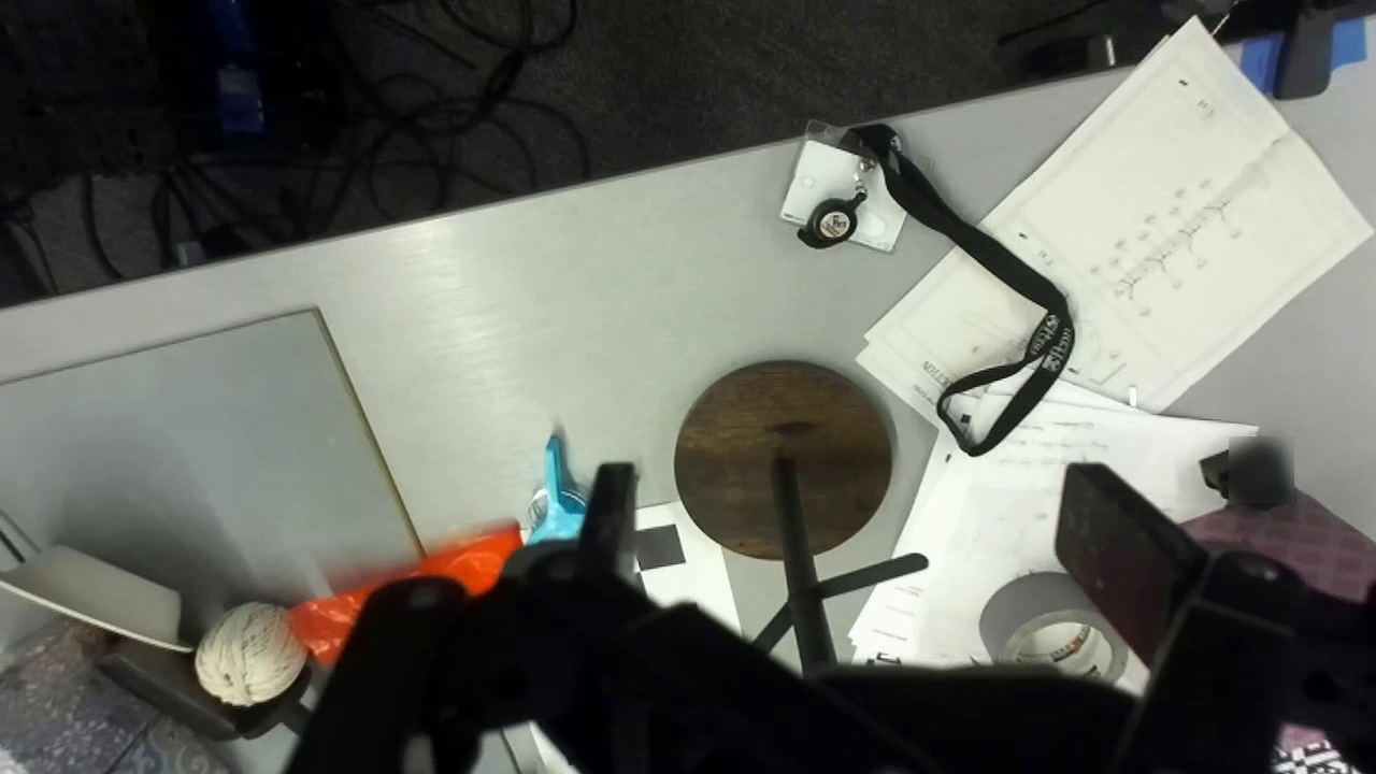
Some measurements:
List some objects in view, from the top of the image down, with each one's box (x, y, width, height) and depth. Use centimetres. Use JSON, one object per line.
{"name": "blue plastic tool", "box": [1239, 18, 128, 77], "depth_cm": 51.0}
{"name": "white paper sheet", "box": [866, 19, 506, 396], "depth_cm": 54.4}
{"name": "black lanyard", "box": [847, 124, 228, 332], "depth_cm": 57.1}
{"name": "white paper sheet", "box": [849, 376, 292, 285], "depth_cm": 68.7}
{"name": "white paper sheet", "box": [851, 402, 405, 263], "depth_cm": 64.4}
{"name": "blue plastic tool", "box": [528, 434, 58, 110], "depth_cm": 63.1}
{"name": "gray tape roll", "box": [979, 572, 150, 112], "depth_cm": 62.2}
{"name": "white string ball", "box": [195, 602, 112, 105], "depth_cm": 61.7}

